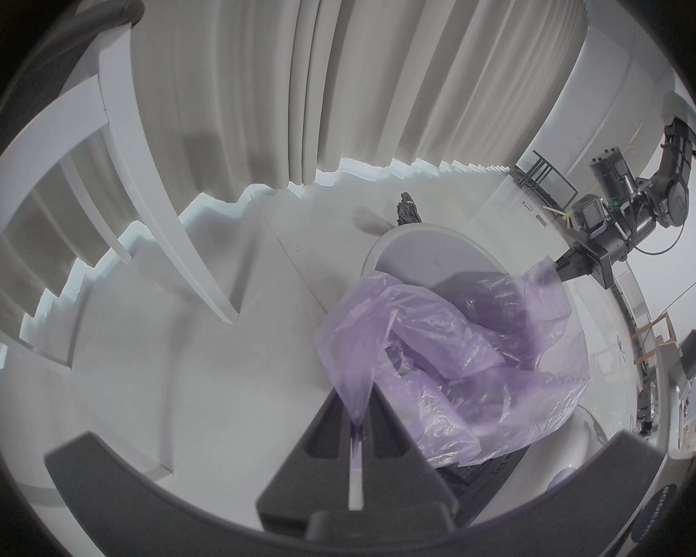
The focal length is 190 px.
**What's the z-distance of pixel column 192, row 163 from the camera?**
38.2cm

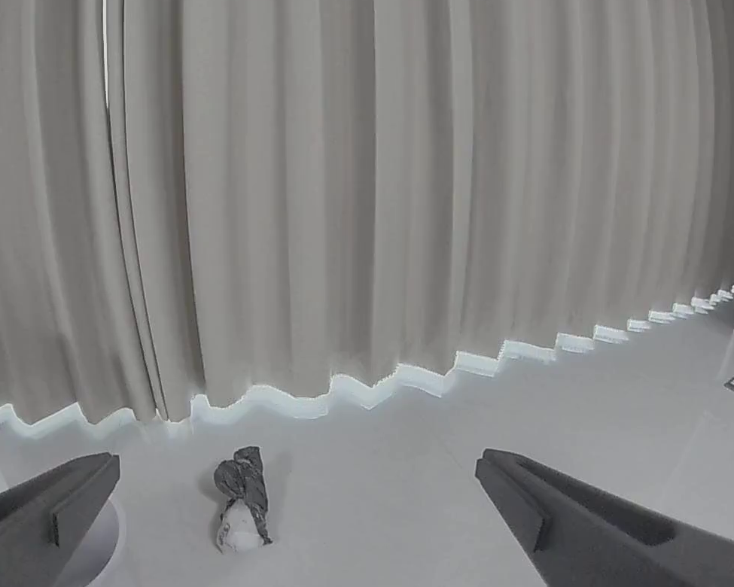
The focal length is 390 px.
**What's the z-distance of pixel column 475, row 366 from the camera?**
129.2cm

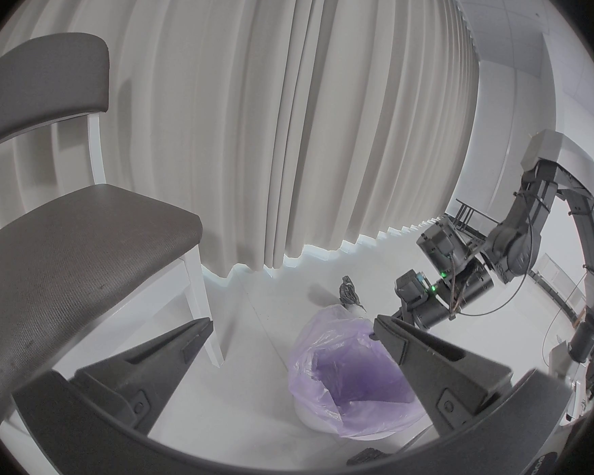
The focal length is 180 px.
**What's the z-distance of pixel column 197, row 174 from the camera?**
47.9cm

